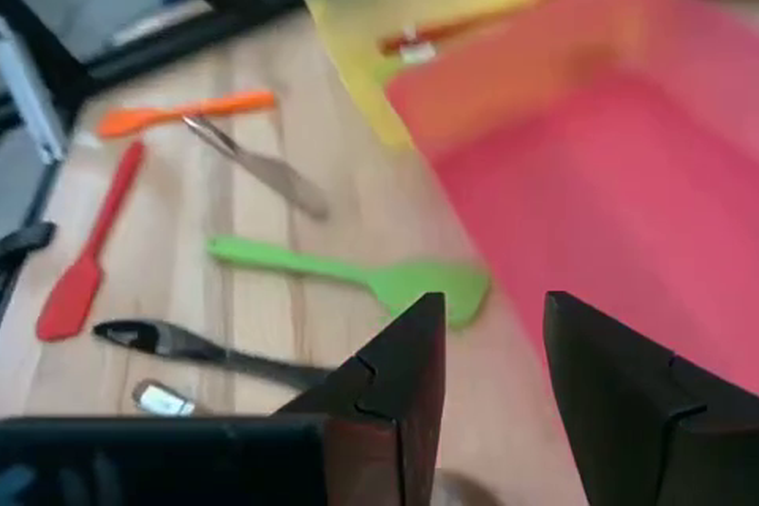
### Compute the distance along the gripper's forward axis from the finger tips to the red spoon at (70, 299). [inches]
Roughly 8.9in ahead of the tips.

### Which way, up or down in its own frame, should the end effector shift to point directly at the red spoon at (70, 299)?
Move the gripper down.

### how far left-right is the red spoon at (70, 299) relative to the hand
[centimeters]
For the red spoon at (70, 299): 28.1cm left.

